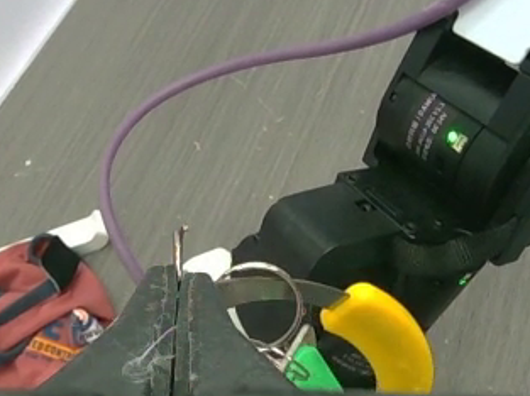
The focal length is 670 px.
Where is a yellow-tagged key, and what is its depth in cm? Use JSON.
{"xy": [368, 319], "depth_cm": 16.5}
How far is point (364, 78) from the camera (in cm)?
65.8
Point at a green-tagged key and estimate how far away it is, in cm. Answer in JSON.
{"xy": [307, 369], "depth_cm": 16.6}
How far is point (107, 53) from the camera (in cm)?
83.5
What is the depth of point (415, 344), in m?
0.171
